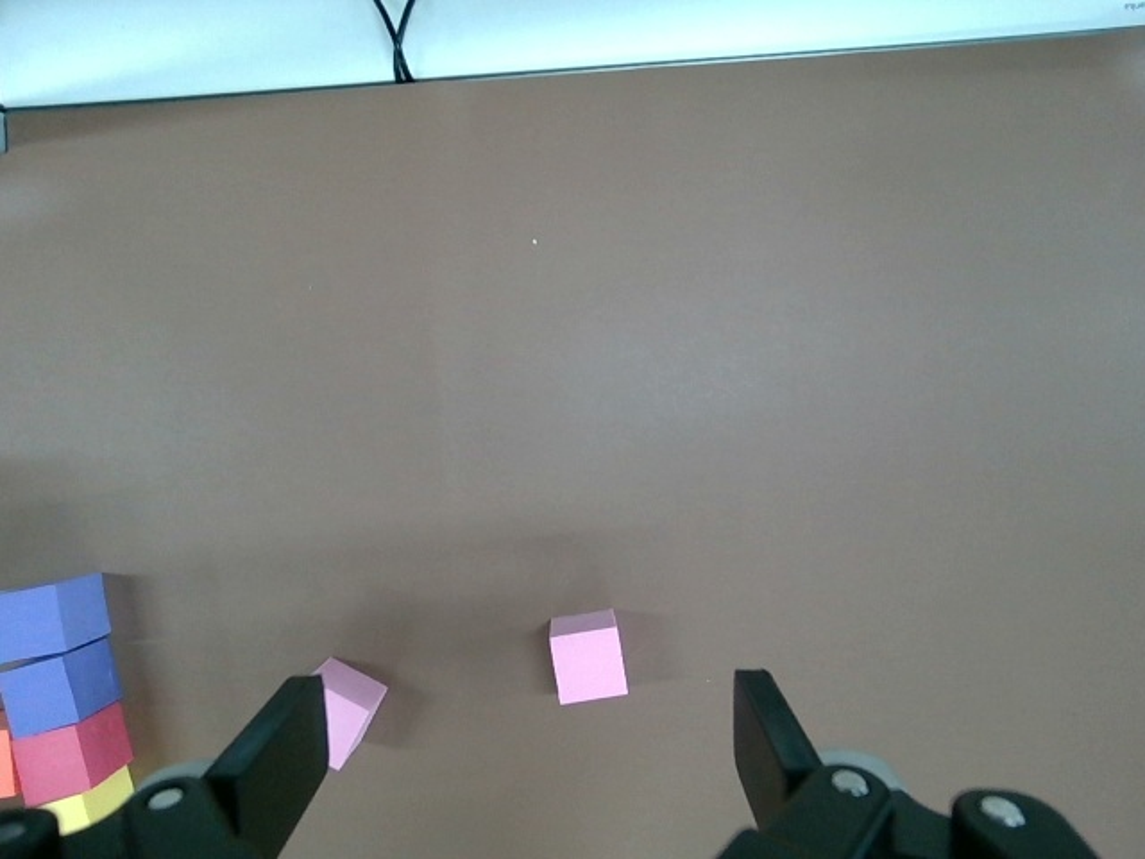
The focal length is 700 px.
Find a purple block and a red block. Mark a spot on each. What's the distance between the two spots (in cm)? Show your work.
Purple block: pixel (582, 639), depth ≈ 60.2 cm
Red block: pixel (61, 761), depth ≈ 61.0 cm
Offset in the image plane ≈ 47.6 cm
Depth offset = 61.0 - 60.2 = 0.8 cm
Total distance = √(offset in the image plane² + depth offset²) = √(47.6² + 0.8²) = 47.6 cm
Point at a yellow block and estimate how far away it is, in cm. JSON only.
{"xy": [81, 809], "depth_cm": 60.7}
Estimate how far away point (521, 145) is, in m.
0.666
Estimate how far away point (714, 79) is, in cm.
66.4
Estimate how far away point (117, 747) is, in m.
0.649
